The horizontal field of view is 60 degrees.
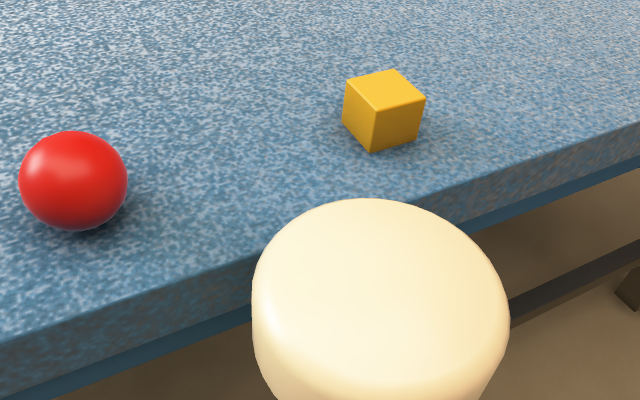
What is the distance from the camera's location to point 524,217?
1446mm

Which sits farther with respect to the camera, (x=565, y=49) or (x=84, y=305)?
(x=565, y=49)

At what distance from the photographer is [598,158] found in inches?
18.92

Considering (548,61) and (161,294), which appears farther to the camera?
(548,61)

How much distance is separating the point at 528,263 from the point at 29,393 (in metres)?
1.21

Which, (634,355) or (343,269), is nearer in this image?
(343,269)

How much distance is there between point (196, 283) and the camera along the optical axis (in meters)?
0.33

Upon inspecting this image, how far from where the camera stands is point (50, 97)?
0.43 metres

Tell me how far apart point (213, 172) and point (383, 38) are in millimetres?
250

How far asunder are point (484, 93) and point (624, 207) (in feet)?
4.04

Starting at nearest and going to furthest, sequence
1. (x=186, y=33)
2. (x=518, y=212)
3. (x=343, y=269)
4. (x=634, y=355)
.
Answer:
(x=343, y=269)
(x=518, y=212)
(x=186, y=33)
(x=634, y=355)

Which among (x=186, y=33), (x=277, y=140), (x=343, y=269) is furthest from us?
(x=186, y=33)

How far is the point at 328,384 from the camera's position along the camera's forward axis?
0.24m

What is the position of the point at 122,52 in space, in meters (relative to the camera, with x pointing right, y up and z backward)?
(-0.174, 0.130, -0.489)

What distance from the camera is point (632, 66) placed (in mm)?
539

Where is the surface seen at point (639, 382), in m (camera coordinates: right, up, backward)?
(0.650, -0.371, -1.125)

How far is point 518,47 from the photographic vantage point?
55.0 cm

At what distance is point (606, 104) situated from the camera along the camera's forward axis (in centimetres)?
48.6

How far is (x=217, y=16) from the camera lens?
1.803ft

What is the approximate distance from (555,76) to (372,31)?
0.587 feet

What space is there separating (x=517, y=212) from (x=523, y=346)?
0.79 m

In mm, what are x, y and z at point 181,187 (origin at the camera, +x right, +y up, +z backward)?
(-93, 8, -372)

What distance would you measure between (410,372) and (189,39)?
0.39 meters
